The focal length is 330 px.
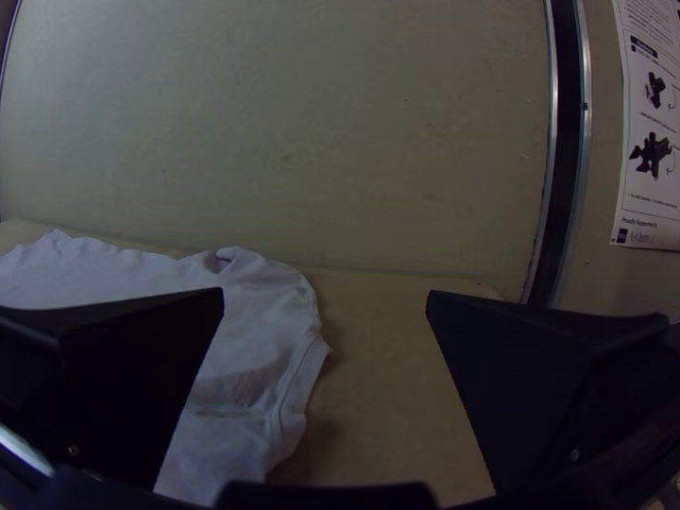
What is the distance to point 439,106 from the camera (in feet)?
1.627

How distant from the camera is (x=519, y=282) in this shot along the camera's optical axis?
23.05 inches

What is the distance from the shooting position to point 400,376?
303mm

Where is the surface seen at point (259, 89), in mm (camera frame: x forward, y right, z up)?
(501, -141, 287)

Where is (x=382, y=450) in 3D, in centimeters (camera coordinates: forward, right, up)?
(21.3, 3.3, -15.0)

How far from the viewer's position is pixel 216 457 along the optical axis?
179 millimetres

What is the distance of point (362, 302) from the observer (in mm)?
454

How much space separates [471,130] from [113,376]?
583 millimetres

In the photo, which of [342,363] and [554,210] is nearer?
[342,363]

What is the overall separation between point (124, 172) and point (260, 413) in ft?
1.923

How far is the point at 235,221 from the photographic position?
0.573 m

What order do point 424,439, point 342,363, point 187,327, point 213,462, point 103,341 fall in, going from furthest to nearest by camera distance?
1. point 342,363
2. point 424,439
3. point 213,462
4. point 187,327
5. point 103,341

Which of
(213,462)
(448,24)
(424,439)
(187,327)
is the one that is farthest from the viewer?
(448,24)

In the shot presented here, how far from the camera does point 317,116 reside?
51.2 cm

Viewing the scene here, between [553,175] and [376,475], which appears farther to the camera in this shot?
[553,175]

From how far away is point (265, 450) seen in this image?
0.624 feet

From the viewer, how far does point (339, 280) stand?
52.0 centimetres

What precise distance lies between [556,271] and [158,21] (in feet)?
3.214

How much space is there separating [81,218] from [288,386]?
68.1cm

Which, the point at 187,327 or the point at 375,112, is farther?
the point at 375,112

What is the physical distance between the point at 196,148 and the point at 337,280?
1.150 feet

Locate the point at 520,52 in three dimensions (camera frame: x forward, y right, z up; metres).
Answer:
(0.452, 0.349, 0.366)

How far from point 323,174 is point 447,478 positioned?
47.8 centimetres
